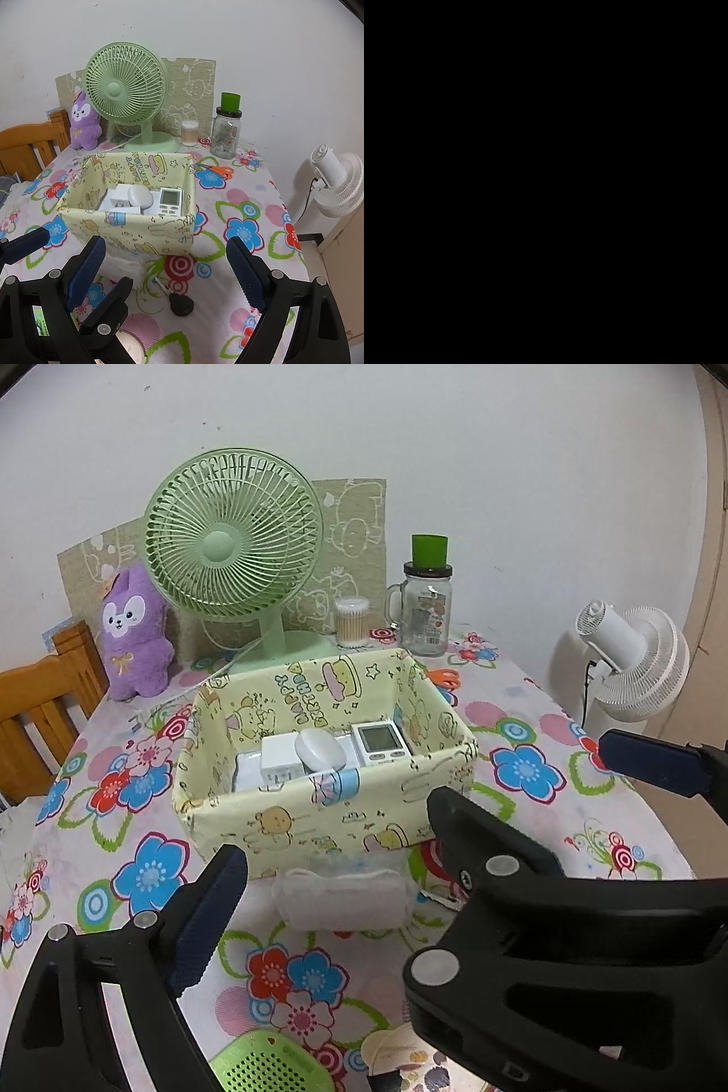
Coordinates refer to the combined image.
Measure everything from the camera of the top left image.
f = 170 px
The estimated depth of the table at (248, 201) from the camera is 36.1 centimeters.
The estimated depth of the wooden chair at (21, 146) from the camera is 58.6 centimeters.
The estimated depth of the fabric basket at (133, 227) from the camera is 20.4 centimeters.
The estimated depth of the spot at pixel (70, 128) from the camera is 49.9 centimeters.
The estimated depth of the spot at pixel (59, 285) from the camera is 5.4 centimeters.
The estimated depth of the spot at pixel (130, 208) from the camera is 29.1 centimeters.
